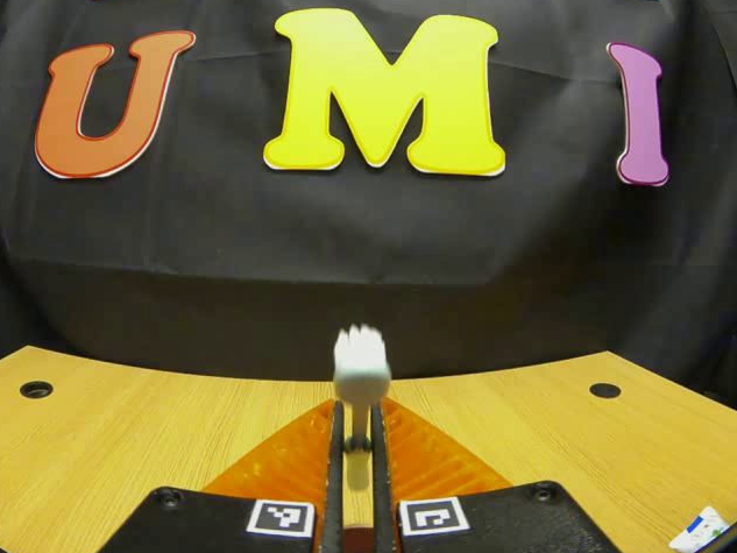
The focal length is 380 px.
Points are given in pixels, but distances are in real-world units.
The Euclidean distance from the spot at x=346, y=129 to the spot at x=582, y=195 measures 0.375 metres.
Measured point to point, the spot at x=193, y=310 and the spot at x=411, y=128 are 0.397 metres apart.
By my estimate, the spot at x=340, y=200 is 0.454 metres from the camera.
The spot at x=582, y=195 is at a depth of 0.498 metres.
From the lens, the spot at x=346, y=129 is about 0.436 metres away.
